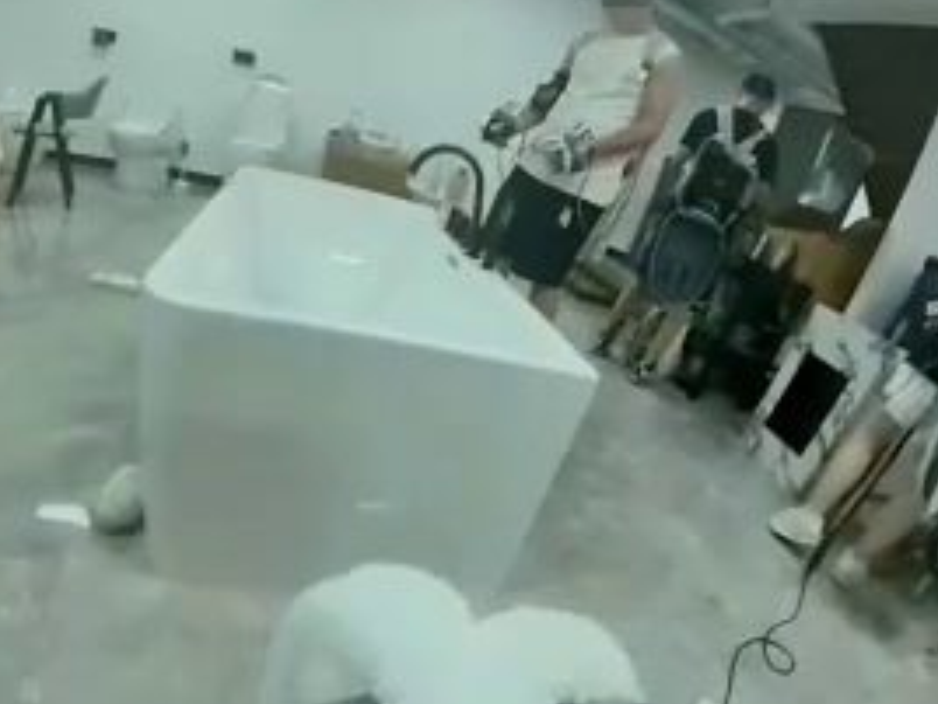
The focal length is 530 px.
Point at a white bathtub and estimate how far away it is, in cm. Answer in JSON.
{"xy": [348, 397], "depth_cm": 81.1}
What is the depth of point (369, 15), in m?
3.248
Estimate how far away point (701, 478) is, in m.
2.152
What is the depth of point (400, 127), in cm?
375.2
